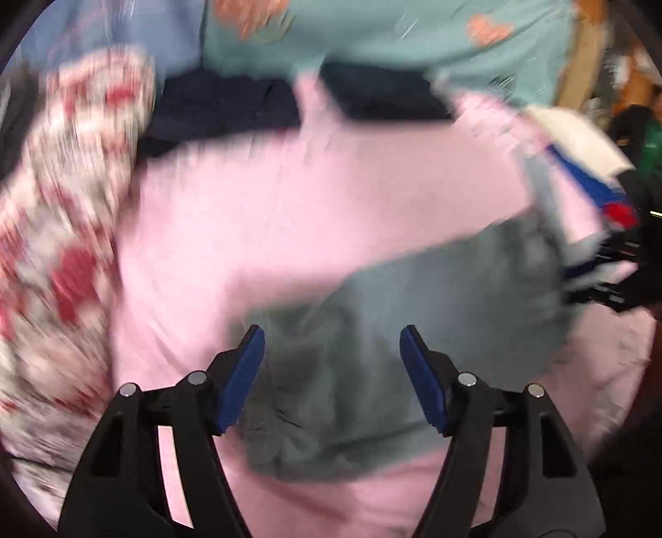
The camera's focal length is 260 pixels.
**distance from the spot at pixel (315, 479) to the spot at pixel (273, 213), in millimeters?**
~242 mm

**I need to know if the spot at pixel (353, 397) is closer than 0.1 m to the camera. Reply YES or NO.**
NO.

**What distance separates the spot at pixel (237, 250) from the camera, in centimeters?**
I'd say 22.8 cm.

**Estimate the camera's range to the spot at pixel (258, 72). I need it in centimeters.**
That's 42.1 cm.

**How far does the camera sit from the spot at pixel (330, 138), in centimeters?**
Around 34.3 cm.

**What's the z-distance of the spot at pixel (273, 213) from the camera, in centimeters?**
The spot at pixel (273, 213) sits about 25.6 cm away.

